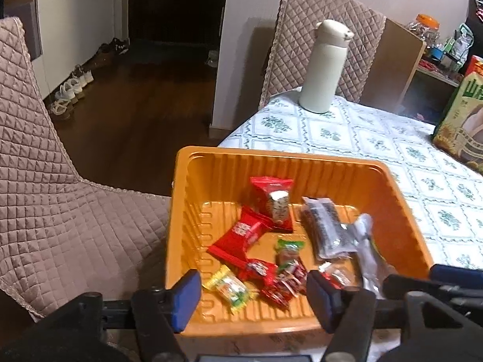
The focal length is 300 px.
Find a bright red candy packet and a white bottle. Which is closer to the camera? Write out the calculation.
Bright red candy packet: at (230, 249), depth ~ 30.7 cm
White bottle: at (329, 54), depth ~ 47.7 cm
Depths: 30.7 < 47.7
Closer to the camera: bright red candy packet
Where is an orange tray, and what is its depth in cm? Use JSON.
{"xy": [212, 186], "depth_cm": 35.2}
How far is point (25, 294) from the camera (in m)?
0.507
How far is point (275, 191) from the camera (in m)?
0.336
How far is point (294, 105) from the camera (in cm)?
56.9
